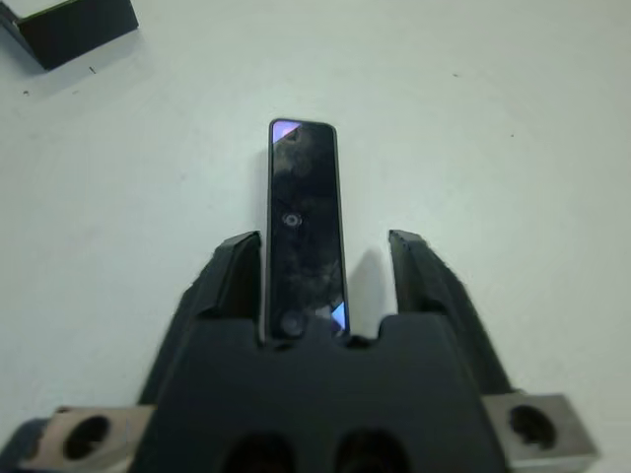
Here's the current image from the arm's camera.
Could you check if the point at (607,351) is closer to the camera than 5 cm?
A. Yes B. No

B

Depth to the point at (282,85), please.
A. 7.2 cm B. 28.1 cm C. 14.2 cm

C

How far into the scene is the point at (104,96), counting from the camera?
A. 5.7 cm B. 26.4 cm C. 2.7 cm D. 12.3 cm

D

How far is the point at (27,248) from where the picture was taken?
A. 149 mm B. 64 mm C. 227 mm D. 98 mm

D

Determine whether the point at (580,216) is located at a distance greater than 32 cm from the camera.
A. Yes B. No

B

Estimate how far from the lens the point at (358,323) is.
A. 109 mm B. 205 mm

A

